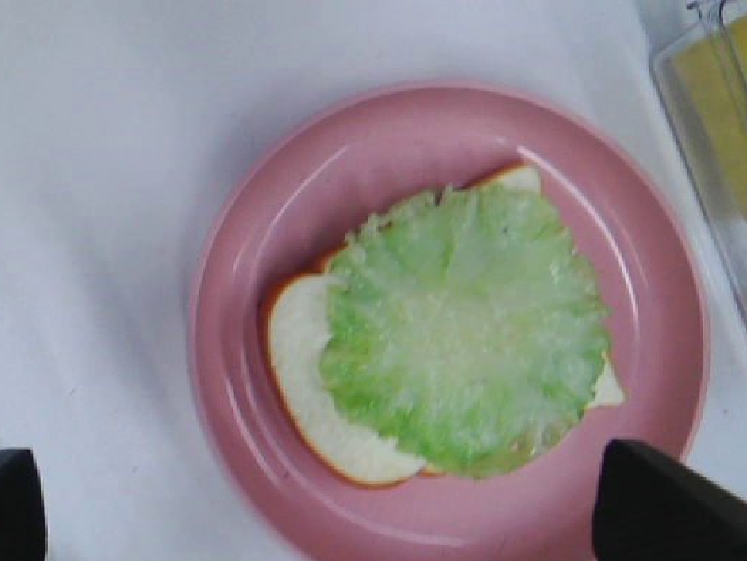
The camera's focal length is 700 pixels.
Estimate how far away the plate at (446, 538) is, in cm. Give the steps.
True size: about 19.9 cm
Edge pixels: (277, 529), (615, 145)
Size in the image = sqrt((615 - 277)^2 + (529 - 145)^2) = 512 px
Distance = focal length * true size / size in the image = 700 * 19.9 / 512 = 27.2 cm
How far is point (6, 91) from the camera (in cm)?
27.5
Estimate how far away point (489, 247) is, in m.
0.273
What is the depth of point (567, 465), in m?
0.302
